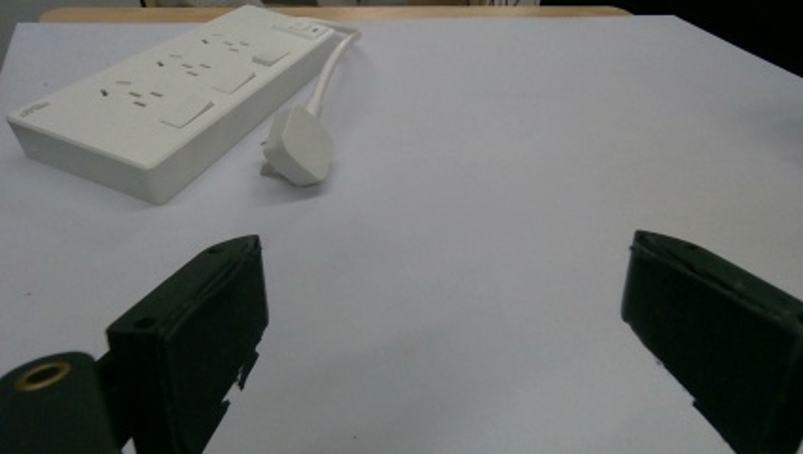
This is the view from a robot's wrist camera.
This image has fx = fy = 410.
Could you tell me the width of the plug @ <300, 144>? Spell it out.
four centimetres

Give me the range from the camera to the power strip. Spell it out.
twenty-two centimetres

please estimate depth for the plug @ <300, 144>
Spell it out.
twenty-two centimetres

